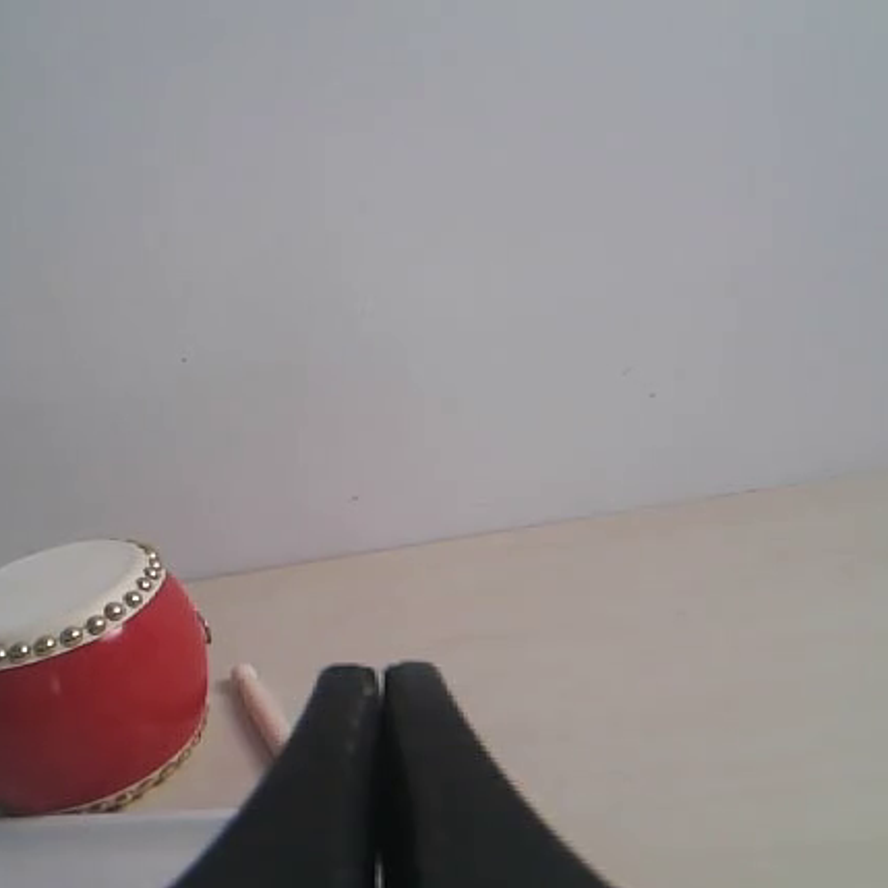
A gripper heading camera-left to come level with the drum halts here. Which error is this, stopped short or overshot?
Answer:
stopped short
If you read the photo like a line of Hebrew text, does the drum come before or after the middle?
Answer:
after
